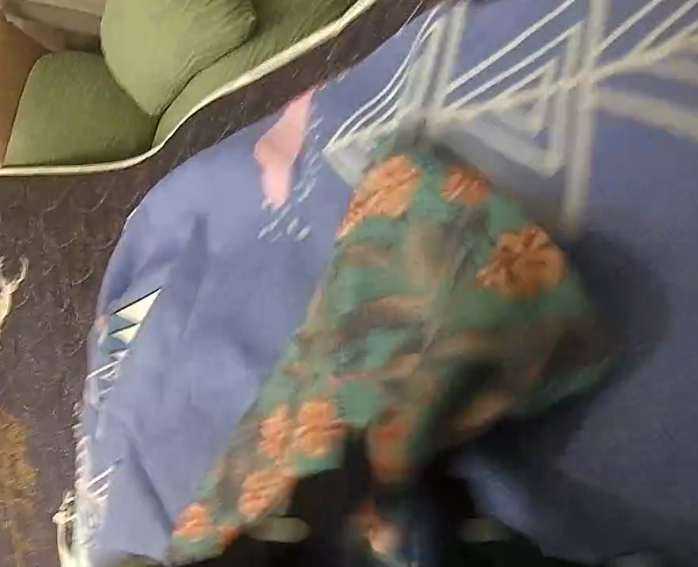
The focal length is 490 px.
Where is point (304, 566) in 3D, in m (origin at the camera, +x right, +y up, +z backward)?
(-0.008, -0.048, -0.073)

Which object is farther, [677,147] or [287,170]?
[287,170]

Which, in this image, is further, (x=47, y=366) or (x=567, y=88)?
(x=47, y=366)

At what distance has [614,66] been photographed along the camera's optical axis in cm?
9.5

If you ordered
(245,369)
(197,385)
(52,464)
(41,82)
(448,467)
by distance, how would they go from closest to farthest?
(448,467) < (245,369) < (197,385) < (52,464) < (41,82)

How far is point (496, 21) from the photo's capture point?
0.138 m

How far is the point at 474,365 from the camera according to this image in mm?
94

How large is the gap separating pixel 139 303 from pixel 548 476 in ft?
1.168

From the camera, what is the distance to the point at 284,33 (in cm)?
62.2

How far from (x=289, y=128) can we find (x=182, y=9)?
1.797ft

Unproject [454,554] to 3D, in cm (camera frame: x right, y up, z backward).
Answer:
(1.9, -4.9, -7.6)

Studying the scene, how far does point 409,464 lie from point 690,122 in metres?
0.093

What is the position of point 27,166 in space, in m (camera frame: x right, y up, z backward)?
(-0.793, 0.297, -0.978)

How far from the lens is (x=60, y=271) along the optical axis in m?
0.931

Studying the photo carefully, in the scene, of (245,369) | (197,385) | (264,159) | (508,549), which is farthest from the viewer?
(264,159)

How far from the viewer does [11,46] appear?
92.9 cm

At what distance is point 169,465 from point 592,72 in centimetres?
24.8

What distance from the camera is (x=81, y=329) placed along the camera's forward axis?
877 mm

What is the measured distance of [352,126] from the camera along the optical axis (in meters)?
0.194

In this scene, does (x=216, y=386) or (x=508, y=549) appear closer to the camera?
(x=508, y=549)

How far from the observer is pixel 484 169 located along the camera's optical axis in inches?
4.90

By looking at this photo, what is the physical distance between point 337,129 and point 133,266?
0.278 meters

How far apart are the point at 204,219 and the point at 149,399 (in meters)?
0.123
